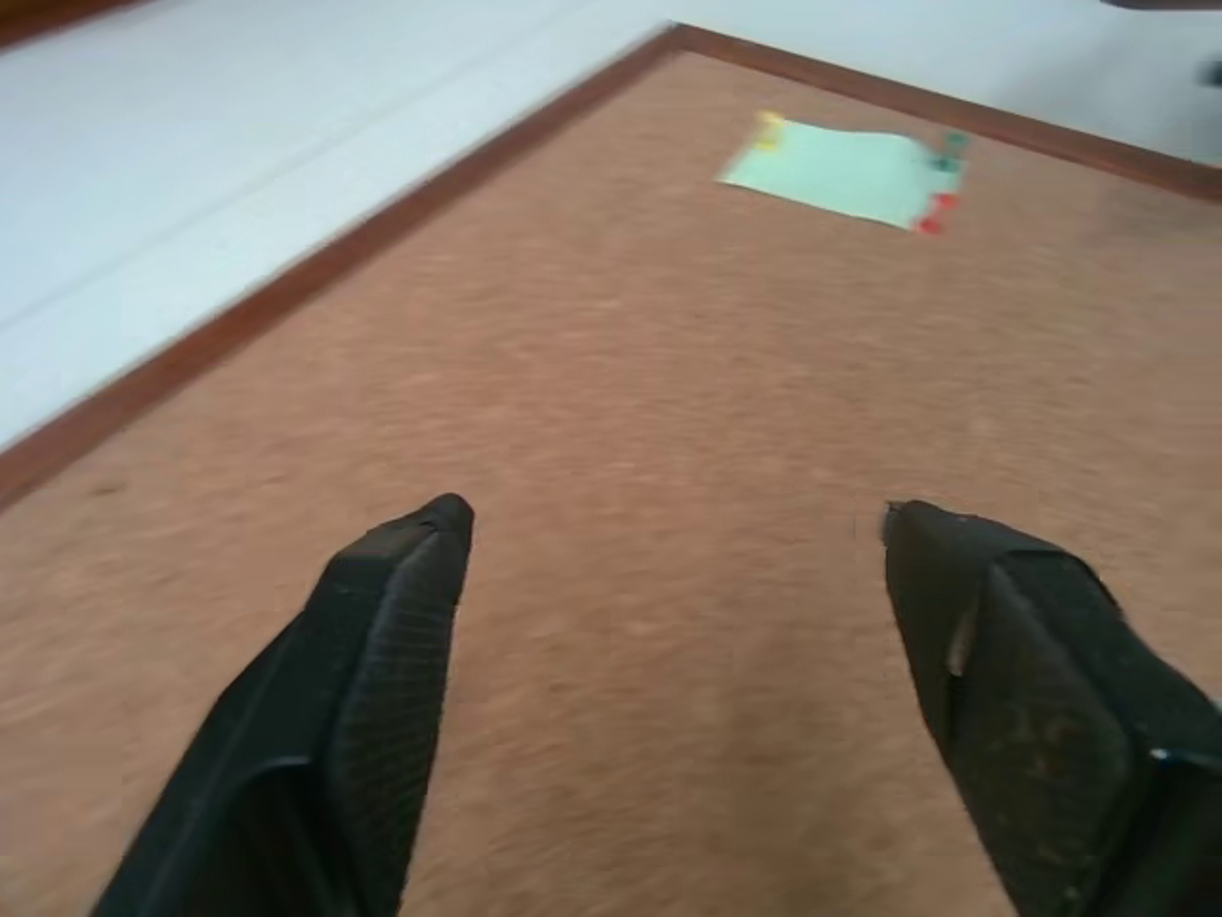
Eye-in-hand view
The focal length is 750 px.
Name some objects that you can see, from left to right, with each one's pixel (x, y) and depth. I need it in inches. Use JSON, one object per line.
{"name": "yellow push pin", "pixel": [768, 136], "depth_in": 11.3}
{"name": "light green paper", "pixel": [884, 178], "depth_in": 10.5}
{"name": "green push pin", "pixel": [953, 146], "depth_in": 11.0}

